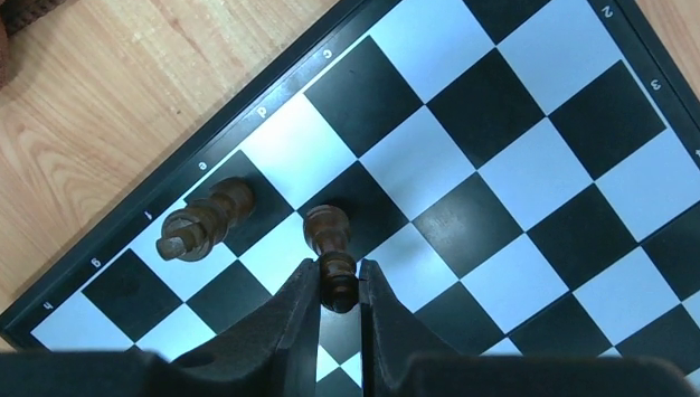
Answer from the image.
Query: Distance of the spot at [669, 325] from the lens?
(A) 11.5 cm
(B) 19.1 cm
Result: B
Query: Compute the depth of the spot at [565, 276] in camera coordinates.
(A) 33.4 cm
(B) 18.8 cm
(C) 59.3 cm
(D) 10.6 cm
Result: B
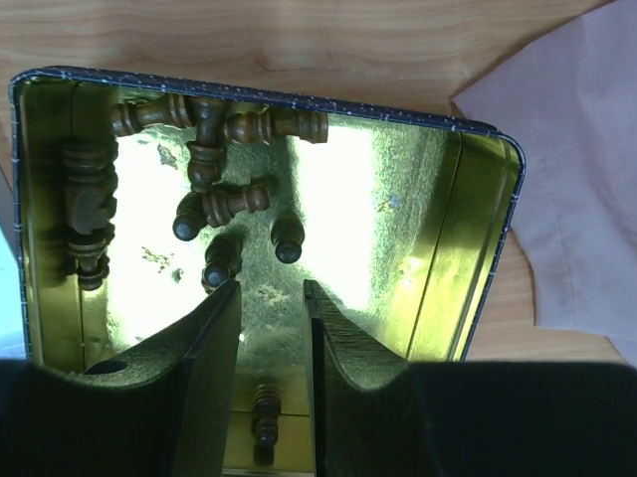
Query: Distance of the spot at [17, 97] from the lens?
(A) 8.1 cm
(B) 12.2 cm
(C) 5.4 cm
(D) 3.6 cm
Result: B
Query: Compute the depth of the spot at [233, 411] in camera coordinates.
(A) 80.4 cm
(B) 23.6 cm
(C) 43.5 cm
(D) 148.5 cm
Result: B
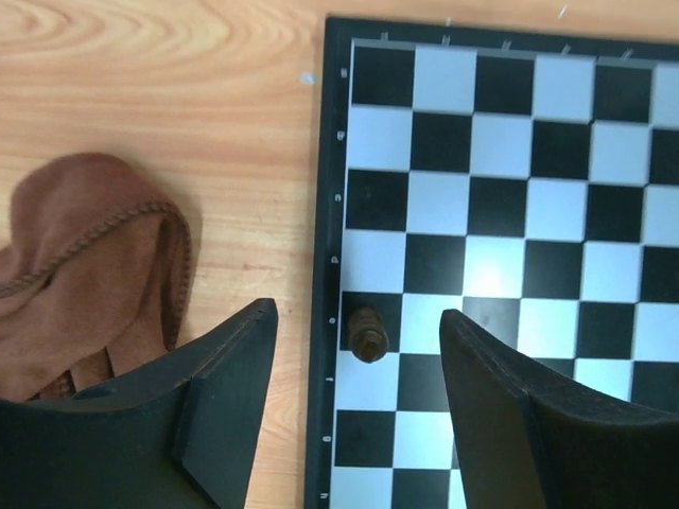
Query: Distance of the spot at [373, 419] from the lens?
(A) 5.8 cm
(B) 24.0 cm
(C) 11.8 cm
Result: B
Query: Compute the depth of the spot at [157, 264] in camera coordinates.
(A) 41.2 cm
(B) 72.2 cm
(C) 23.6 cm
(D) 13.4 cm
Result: C
